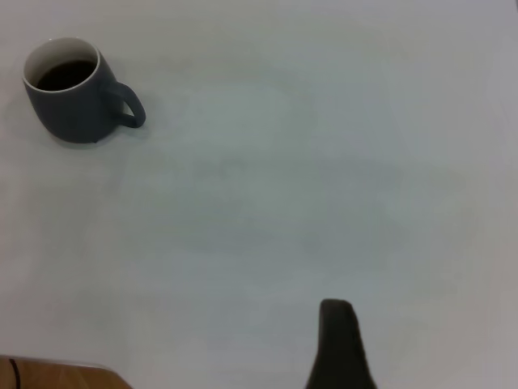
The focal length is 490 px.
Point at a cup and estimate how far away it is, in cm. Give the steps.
Pixel: (78, 97)
Edge pixels: (39, 119), (111, 71)
Size in pixels = √((111 − 39)² + (119 − 71)²) = 87 px
True size ≈ 9.8 cm
Depth = focal length × true size / size in pixels = 490 × 9.8 / 87 = 55.2 cm
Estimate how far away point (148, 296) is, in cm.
48.2
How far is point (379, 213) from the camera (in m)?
0.531
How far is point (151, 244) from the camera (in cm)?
51.0
